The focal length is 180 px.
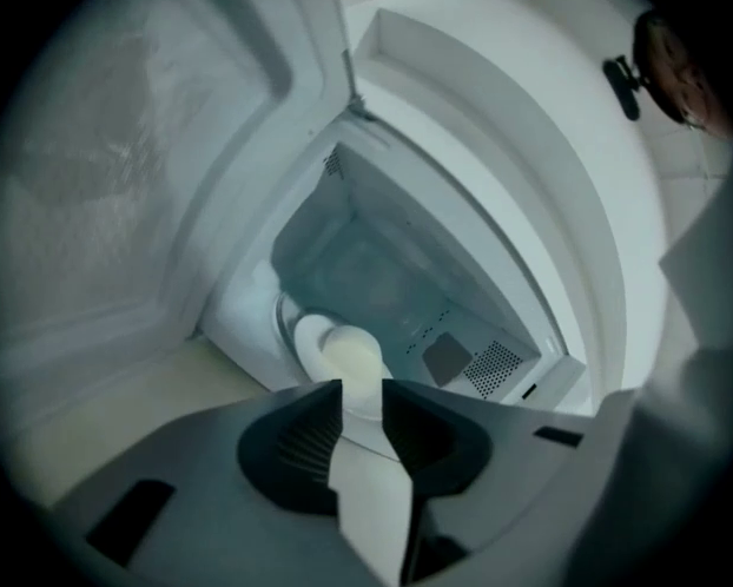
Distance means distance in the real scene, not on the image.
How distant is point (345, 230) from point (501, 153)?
1.628ft

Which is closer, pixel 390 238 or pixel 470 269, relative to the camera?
pixel 470 269

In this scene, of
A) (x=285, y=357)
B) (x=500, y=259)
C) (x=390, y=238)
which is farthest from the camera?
(x=390, y=238)

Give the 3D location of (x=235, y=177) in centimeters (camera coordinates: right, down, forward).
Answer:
(-8.3, -7.3, 8.5)

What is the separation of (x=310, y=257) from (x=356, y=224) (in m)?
0.113

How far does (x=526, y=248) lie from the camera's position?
1.302 feet

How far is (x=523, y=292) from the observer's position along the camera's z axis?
124 mm

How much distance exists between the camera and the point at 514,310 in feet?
0.423

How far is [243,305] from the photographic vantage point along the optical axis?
0.164 metres

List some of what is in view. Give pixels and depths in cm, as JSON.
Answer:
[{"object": "white plate", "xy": [306, 345], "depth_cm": 17.5}]

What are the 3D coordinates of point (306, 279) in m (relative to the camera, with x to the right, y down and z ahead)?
(-0.121, -0.028, 0.352)

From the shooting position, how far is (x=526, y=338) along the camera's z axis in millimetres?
147

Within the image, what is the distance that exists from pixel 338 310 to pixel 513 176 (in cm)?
59.7

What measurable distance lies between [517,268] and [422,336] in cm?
26.6

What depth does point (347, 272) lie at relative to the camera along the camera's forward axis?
36.1 centimetres

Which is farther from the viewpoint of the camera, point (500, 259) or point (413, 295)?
point (413, 295)

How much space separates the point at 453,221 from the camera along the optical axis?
116 mm

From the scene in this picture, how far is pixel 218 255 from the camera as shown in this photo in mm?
118
